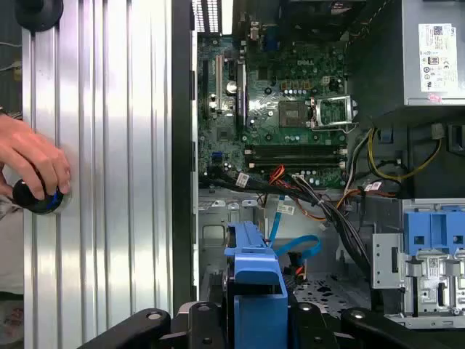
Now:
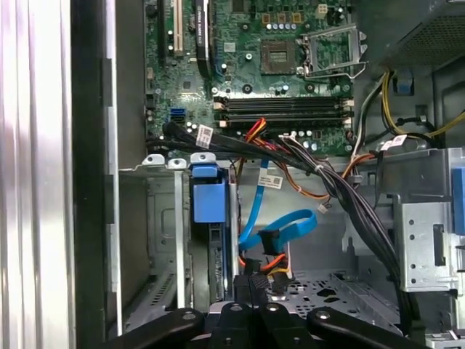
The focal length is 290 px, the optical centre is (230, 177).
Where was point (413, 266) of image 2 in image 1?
[378, 273]
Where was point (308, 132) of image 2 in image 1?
[313, 172]
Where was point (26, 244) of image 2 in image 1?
[99, 249]
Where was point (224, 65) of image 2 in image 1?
[252, 121]
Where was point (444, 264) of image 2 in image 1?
[397, 272]
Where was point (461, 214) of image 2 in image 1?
[407, 242]
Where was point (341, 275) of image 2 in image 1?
[335, 276]
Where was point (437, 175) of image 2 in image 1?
[396, 215]
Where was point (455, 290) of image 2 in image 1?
[404, 288]
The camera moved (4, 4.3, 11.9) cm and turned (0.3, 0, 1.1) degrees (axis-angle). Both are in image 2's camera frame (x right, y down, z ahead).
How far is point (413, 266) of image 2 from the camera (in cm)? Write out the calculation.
Same point in image 1: (378, 273)
Lens distortion: small
Corrected for the turn = (378, 273) rotated by (-0.3, 0, -1.1) degrees = (380, 272)
Disparity in x = 380 − 413 = -33 px
Pixels from centre = 380 − 230 = 150 px
Depth = (focal length × move right − pixels from centre × move ahead) ÷ disparity = (290 × 4 − 150 × 11.9) ÷ (-33) = (1160 − 1785) ÷ (-33) = -625 ÷ (-33) = 18.9 cm
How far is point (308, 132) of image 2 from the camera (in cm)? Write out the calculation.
Same point in image 1: (313, 172)
Lens distortion: small
Corrected for the turn = (313, 172) rotated by (-0.3, 0, -1.1) degrees = (313, 172)
Disparity in y = 172 − 132 = 40 px
Pixels from centre = 172 − 177 = -5 px
Depth = (focal length × move down − pixels from centre × move ahead) ÷ disparity = (290 × 4.3 − (-5) × 11.9) ÷ 40 = (1247 − (-59.5)) ÷ 40 = 1306.5 ÷ 40 = 32.7 cm
